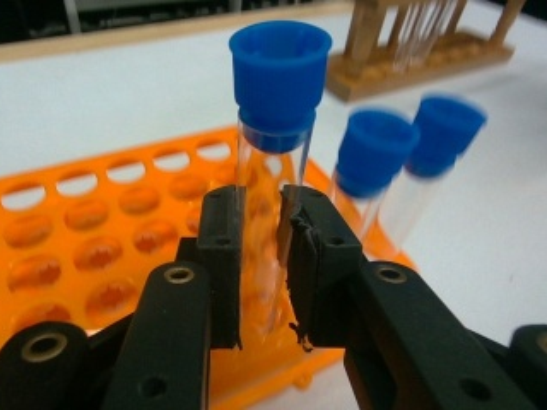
Which way does the test tube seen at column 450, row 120 travel if it's shoved outward, away from the photo's middle, right or left?
[a] left [b] right
b
Would the NumPy slice img[:, img.shape[1] // 2:] include the test tube?
[a] no [b] yes
b
